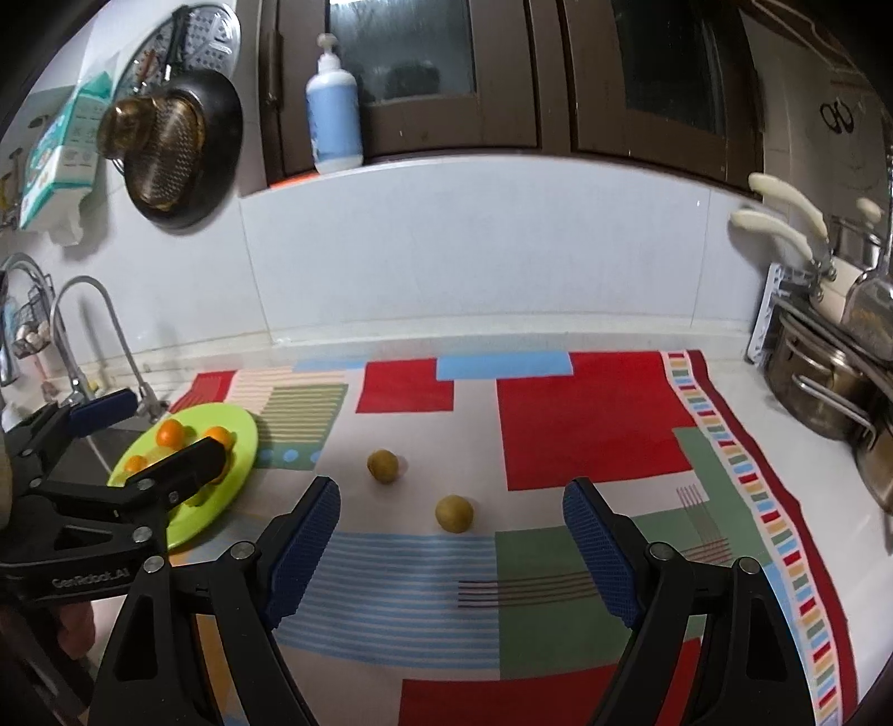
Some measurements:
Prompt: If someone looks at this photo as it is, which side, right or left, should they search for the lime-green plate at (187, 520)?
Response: Left

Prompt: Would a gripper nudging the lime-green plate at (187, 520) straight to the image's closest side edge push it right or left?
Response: Left

